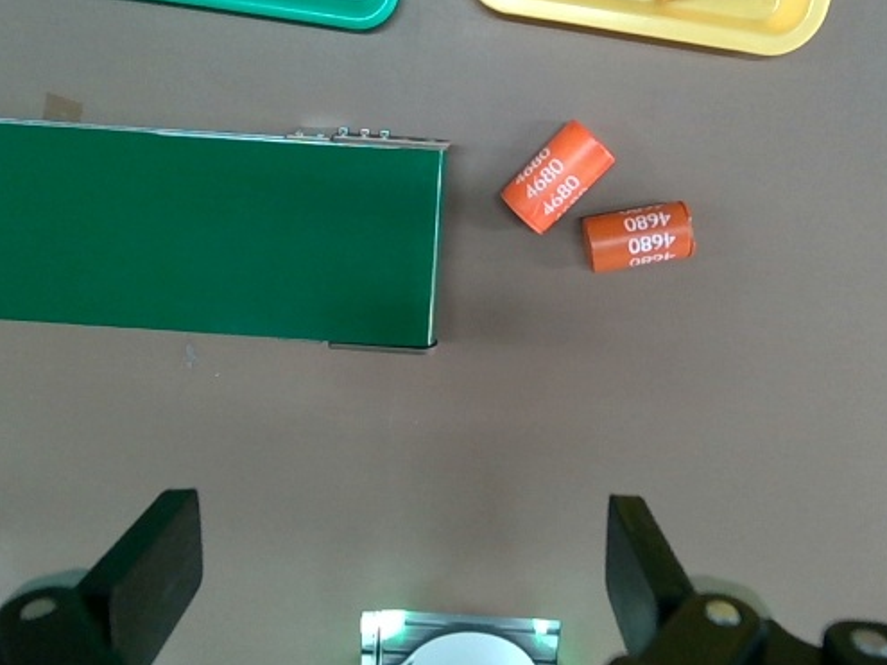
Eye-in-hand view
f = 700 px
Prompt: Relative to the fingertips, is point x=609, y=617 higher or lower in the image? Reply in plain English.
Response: In the image, point x=609, y=617 appears lower than the fingertips.

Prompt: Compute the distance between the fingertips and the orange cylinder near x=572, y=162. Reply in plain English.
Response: The distance from the fingertips to the orange cylinder near x=572, y=162 is 389 mm.

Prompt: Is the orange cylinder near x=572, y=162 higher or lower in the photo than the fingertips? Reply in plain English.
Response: The orange cylinder near x=572, y=162 is higher in the photo.

